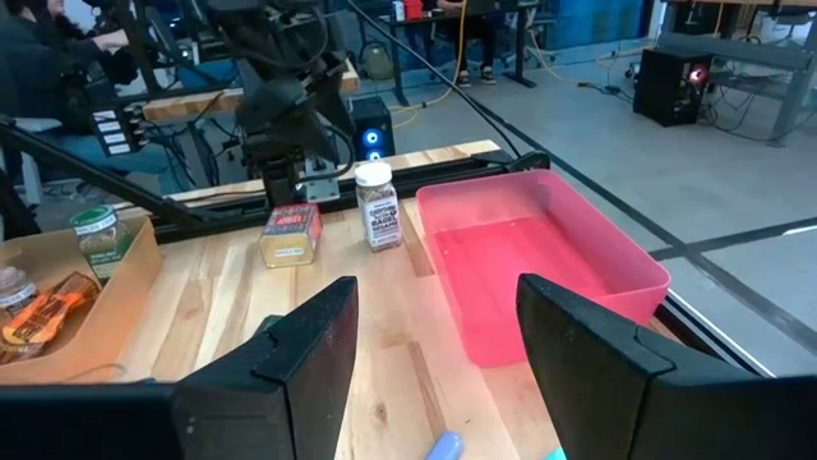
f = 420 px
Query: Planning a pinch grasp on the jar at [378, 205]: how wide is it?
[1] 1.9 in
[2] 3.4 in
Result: 1
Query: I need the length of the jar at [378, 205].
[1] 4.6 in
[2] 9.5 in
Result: 1
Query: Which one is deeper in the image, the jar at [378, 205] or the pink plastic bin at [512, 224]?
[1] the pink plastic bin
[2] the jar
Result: 1
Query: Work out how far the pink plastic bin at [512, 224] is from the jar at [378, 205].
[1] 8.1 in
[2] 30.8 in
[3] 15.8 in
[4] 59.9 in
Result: 1
